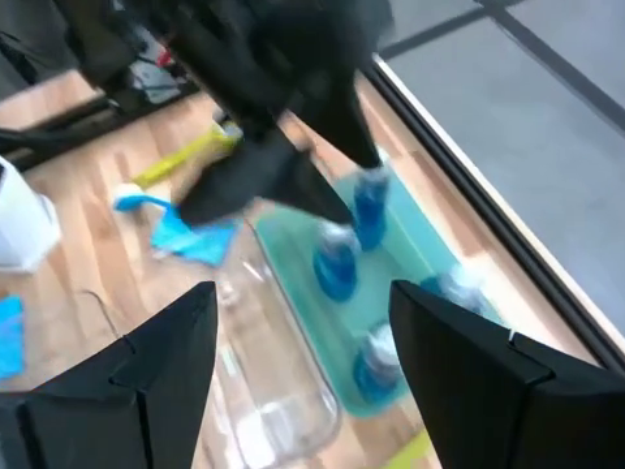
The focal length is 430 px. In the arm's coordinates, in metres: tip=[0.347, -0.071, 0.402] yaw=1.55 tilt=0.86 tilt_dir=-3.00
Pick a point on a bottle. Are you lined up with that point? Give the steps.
Bottle: pixel (333, 259)
Going straight down, the gripper lands at: (349, 419)
Error right in the image ≈ -0.003 m
Error up in the image ≈ 0.142 m
Image right, in the arm's axes = (cos(yaw), sin(yaw)) = (cos(1.55), sin(1.55)) = (0.021, 1.000)
Image up, in the arm's axes = (-sin(yaw), cos(yaw)) = (-1.000, 0.021)
Move = error right * image right + error up * image up = -0.003 * (0.021, 1.000) + 0.142 * (-1.000, 0.021) = (-0.142, 0.000) m
Goal = tip + move = (0.347, -0.071) + (-0.142, 0.000) = (0.205, -0.071) m
Distance to move = sqrt((-0.142)^2 + 0.000^2) = 0.142 m
Lined up (within 0.02 m)? 0.142 >= 0.02, so no
